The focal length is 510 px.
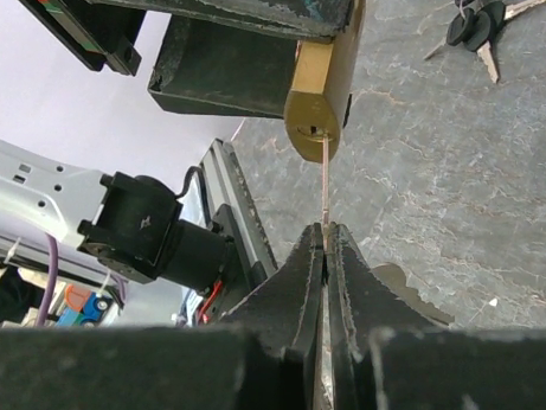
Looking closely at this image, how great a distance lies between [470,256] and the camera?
0.915 ft

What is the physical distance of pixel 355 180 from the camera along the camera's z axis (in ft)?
1.364

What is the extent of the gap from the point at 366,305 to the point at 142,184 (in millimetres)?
435

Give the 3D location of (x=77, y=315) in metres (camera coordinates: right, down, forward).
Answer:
(-0.337, 0.192, 0.950)

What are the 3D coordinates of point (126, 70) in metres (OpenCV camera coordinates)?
(-0.056, -0.052, 0.201)

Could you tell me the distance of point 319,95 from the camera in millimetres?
128

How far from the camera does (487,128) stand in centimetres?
30.8

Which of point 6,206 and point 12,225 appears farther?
point 12,225

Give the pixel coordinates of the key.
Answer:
[325, 180]

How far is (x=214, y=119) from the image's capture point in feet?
2.679

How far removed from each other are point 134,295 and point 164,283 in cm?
11.8

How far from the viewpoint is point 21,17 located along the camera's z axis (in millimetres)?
696

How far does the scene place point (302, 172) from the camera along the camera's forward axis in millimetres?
507

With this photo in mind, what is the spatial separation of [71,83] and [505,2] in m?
0.606

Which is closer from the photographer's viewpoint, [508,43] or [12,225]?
[508,43]

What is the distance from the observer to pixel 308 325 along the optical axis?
0.257ft

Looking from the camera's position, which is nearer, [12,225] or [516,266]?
[516,266]

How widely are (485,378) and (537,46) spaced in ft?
1.067
